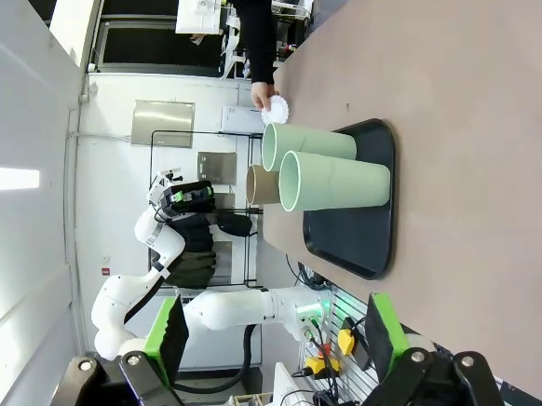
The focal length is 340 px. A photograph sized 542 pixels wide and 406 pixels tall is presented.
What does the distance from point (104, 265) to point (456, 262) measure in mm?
4345

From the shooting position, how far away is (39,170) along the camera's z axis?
2726 millimetres

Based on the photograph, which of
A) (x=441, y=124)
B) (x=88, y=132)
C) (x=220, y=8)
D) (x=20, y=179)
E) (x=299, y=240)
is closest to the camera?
(x=441, y=124)

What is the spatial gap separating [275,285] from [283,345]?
704mm

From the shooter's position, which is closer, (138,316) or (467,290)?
(467,290)

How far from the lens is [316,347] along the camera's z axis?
38.25 inches

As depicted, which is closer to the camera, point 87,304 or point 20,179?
point 20,179

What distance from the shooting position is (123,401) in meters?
0.089

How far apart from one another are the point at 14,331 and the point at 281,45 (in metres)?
3.510

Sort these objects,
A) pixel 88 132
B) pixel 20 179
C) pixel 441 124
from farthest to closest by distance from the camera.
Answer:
pixel 88 132
pixel 20 179
pixel 441 124

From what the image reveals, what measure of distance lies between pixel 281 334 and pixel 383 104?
136.81 inches

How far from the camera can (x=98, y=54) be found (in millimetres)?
3864

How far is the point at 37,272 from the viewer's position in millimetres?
2652

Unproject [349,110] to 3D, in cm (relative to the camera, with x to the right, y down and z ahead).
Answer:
(15.2, -17.9, 62.6)

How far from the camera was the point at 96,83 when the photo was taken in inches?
150.24

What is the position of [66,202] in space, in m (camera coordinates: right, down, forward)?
(-2.432, -0.018, 3.526)

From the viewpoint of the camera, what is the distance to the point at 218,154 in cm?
434.1

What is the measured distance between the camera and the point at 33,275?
257.4 centimetres

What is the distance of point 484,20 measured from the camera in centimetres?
30.0

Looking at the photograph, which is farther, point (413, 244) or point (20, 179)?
point (20, 179)

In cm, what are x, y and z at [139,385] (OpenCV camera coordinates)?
(-3.8, 5.3, 8.3)

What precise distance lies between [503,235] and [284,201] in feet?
1.009

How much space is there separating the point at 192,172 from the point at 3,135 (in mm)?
2515
